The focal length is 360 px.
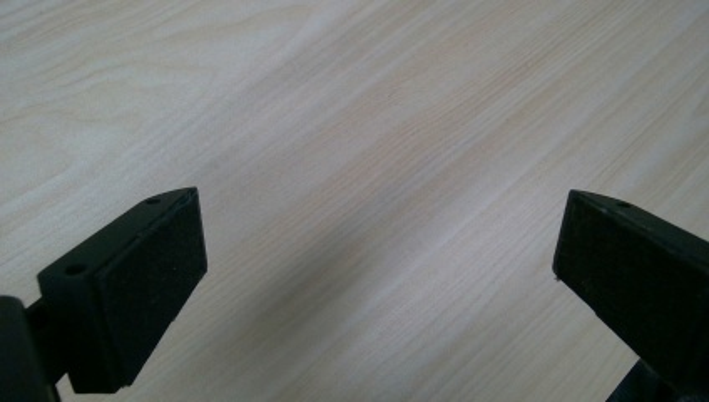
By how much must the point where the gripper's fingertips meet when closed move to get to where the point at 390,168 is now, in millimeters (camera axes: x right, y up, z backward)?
(7, 23, -59)

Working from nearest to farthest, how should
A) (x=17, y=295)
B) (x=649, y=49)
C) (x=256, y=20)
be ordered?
1. (x=17, y=295)
2. (x=256, y=20)
3. (x=649, y=49)

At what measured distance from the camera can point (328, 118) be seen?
0.171 m

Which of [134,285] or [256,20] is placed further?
[256,20]

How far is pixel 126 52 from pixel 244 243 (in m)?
0.099

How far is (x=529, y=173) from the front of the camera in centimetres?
18.7

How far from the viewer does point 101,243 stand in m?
0.067

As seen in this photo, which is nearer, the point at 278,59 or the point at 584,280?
the point at 584,280

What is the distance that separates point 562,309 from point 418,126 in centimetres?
11.4

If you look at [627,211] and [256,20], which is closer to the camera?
[627,211]

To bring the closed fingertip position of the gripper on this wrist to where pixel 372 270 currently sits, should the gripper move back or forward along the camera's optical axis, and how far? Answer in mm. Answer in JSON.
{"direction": "forward", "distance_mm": 49}

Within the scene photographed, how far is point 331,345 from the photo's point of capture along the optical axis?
0.153 metres

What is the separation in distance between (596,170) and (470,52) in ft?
0.305

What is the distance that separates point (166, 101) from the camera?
0.518 ft

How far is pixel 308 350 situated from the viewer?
151 millimetres

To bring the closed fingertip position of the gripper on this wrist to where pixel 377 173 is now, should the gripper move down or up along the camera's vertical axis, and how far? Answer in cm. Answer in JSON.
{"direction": "up", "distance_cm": 2.1}

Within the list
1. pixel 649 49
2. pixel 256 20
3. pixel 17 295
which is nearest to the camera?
pixel 17 295

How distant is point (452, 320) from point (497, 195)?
0.214ft

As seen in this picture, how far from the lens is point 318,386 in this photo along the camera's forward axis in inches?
5.89

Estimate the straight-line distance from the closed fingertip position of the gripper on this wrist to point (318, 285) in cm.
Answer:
5.8

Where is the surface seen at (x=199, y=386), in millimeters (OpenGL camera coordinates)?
(-61, -72, -141)

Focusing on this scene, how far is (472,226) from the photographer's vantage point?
6.90 inches

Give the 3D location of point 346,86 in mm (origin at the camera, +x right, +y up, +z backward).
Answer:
(-4, 56, -176)

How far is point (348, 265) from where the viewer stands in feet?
0.528

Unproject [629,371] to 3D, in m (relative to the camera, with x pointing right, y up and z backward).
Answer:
(0.136, -0.084, -0.178)

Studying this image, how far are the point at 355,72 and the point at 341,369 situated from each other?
0.446 feet
